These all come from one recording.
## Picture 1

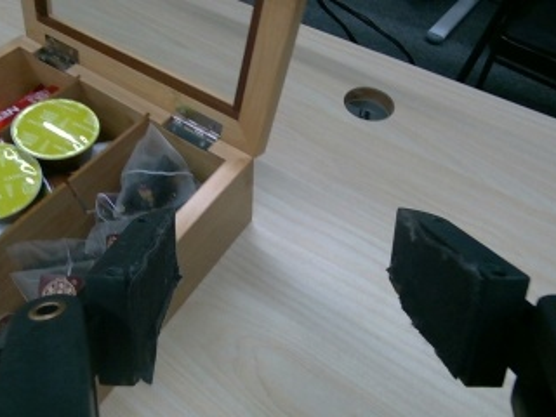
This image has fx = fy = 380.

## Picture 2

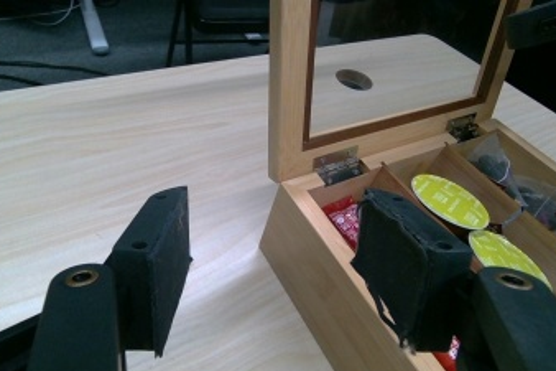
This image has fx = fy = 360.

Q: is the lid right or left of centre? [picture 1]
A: Left
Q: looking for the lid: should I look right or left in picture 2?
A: Right
